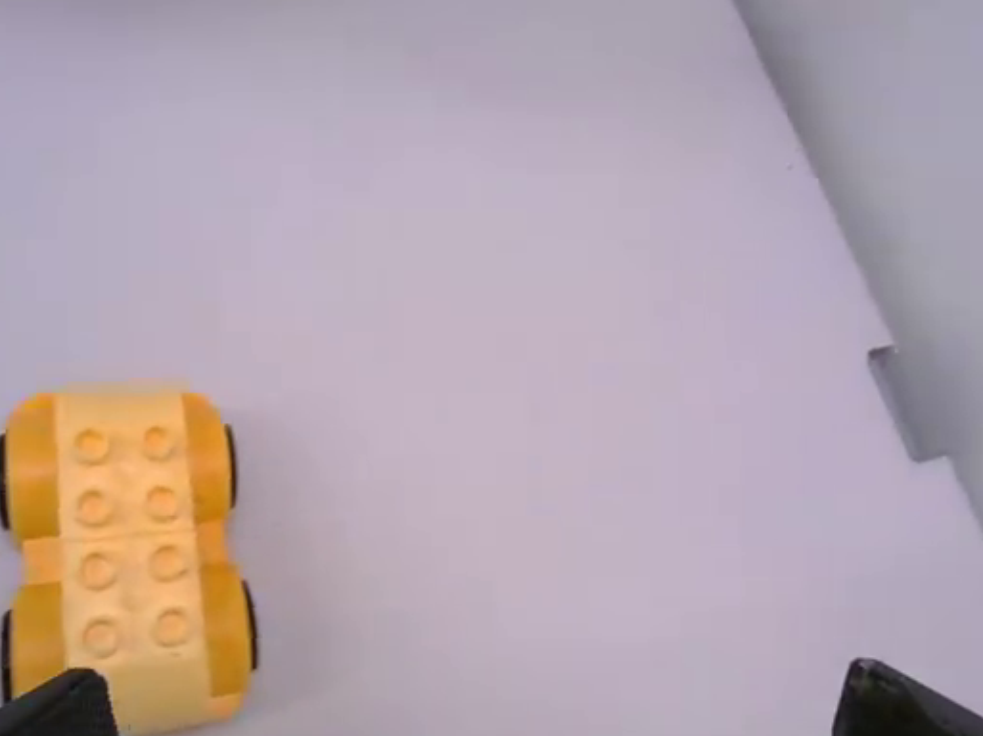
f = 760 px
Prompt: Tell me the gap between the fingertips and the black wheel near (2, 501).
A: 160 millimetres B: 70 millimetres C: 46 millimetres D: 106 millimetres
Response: A

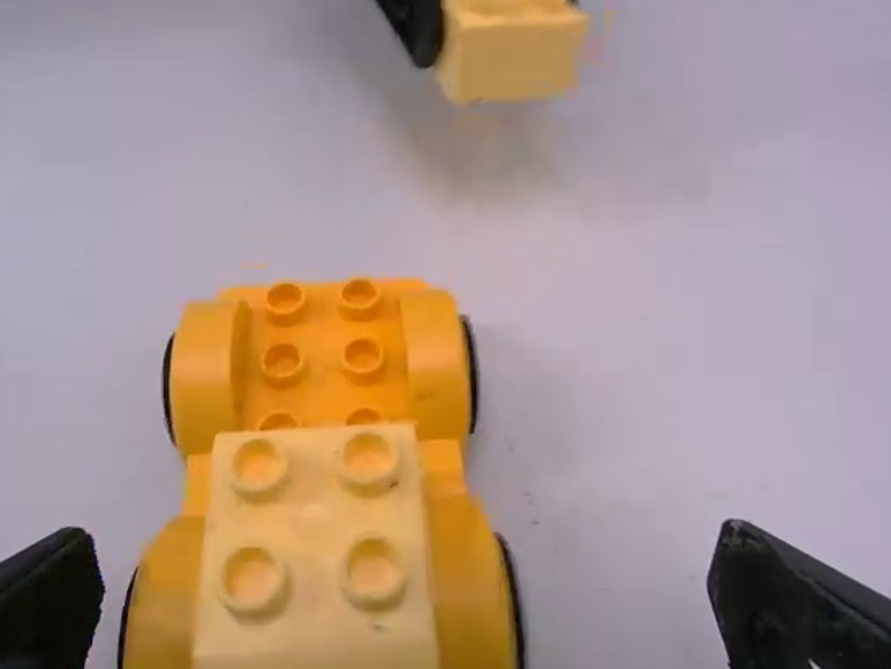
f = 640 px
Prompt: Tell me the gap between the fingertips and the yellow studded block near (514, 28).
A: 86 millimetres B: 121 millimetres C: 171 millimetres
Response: B

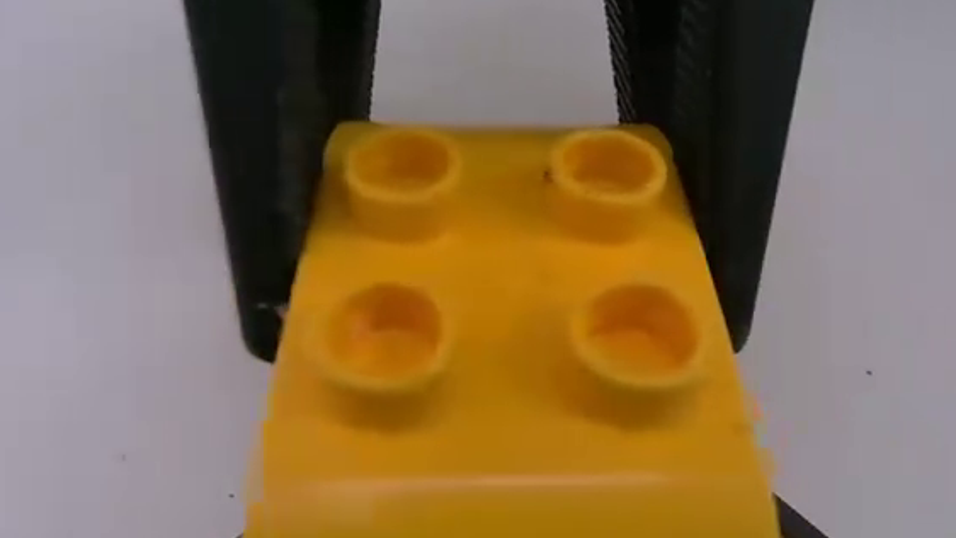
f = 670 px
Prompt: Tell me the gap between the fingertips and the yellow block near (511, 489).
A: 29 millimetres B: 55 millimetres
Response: B

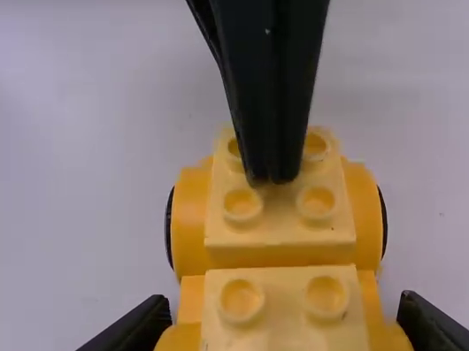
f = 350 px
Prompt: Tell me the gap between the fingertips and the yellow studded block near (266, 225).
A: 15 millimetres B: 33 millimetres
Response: B

